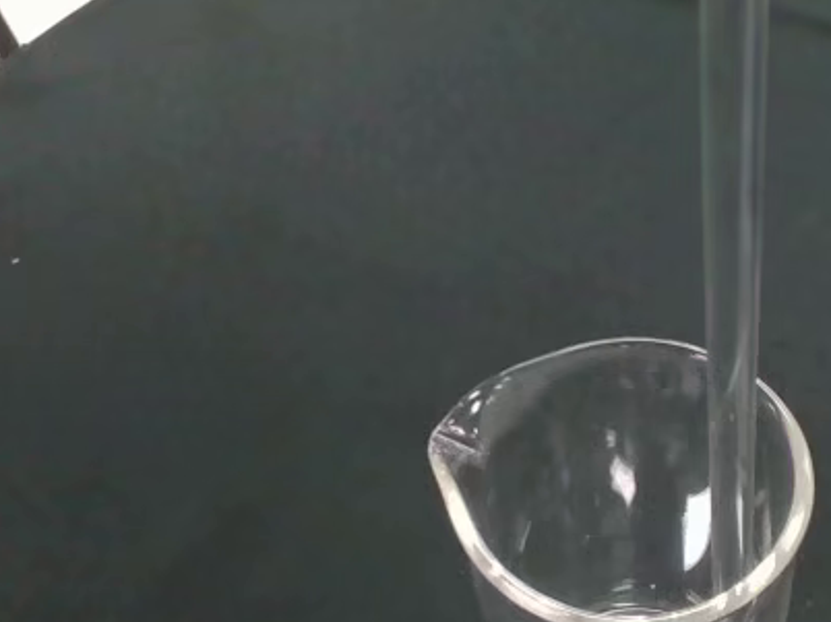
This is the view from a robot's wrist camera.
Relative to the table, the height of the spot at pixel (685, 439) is 78 millimetres.
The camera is 281 millimetres above the table.
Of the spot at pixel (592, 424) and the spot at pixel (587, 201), the spot at pixel (592, 424) is higher.
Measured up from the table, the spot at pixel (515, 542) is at 62 millimetres.
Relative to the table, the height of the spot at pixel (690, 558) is 48 millimetres.
